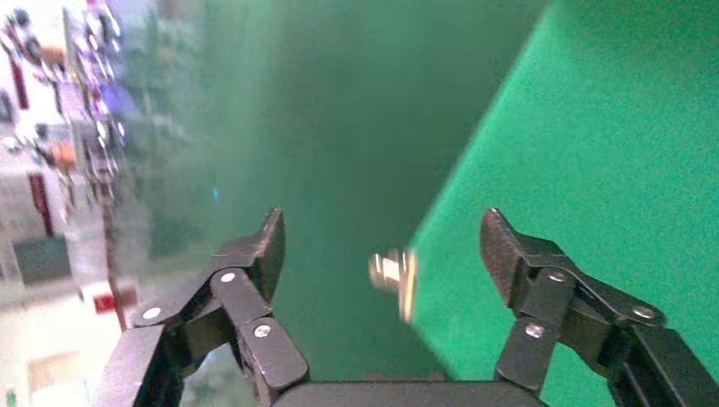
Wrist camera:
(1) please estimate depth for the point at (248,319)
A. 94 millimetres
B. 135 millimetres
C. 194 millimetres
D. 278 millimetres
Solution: A
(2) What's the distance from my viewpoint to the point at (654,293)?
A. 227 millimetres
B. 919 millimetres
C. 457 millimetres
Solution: A
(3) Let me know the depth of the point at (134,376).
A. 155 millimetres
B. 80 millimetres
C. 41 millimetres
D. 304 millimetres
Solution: B
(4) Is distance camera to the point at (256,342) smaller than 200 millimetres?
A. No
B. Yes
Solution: B
